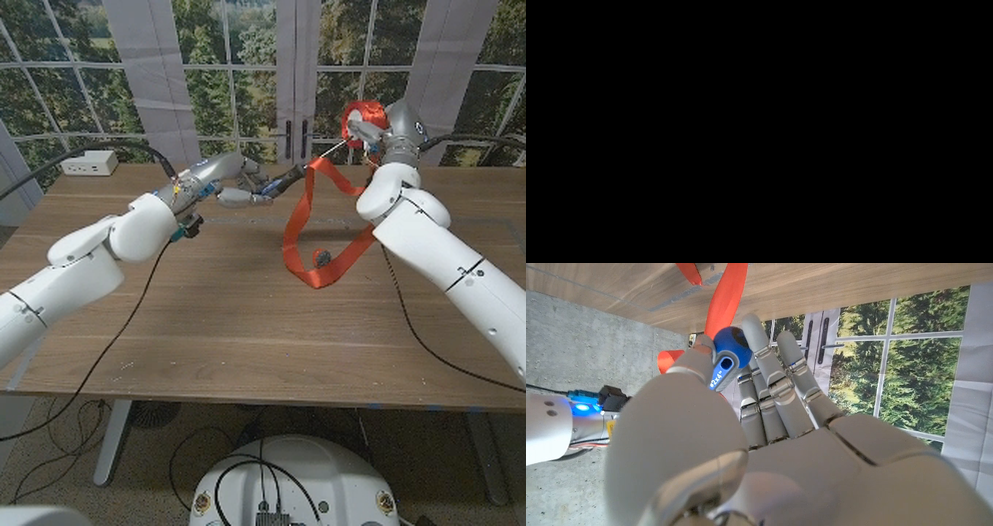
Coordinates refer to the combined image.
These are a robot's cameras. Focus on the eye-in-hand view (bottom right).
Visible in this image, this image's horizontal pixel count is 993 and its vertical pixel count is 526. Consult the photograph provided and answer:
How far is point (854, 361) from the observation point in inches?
16.94

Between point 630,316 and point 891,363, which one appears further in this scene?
point 630,316

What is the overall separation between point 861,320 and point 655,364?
2.942ft

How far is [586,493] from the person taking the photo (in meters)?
0.691

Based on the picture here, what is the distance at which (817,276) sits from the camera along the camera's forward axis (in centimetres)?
33.3

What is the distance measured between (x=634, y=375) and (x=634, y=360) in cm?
6.9

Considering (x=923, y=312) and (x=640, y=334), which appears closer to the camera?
(x=923, y=312)

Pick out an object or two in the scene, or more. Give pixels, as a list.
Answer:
- screwdriver (727, 353)
- ribbon (725, 298)

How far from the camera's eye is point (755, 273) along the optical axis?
1.129 feet

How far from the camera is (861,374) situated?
1.375 ft

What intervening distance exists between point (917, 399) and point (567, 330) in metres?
1.099

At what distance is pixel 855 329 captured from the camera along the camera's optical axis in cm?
43.0

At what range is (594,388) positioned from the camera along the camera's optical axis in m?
0.671

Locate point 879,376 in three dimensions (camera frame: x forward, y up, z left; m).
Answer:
(0.397, 0.049, -0.302)

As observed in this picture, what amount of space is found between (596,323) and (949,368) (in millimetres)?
1107

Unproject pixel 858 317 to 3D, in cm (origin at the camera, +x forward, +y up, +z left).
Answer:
(42.6, 19.3, -26.9)

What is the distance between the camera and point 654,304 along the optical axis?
54.2 cm
